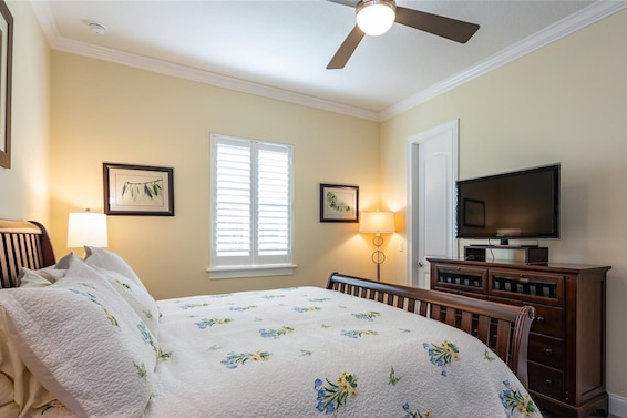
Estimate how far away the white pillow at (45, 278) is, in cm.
127.7
